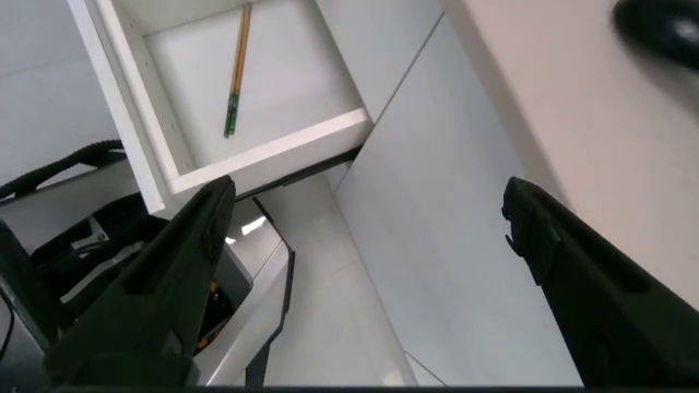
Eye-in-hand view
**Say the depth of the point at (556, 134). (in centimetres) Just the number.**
17.3

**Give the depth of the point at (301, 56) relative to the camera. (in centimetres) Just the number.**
57.9

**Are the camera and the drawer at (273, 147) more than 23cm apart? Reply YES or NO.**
YES

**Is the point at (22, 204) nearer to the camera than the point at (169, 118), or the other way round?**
point at (169, 118)

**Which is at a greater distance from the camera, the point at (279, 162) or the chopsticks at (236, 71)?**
chopsticks at (236, 71)

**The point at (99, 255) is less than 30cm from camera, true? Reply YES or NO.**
NO

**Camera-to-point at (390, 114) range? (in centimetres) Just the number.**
36.4

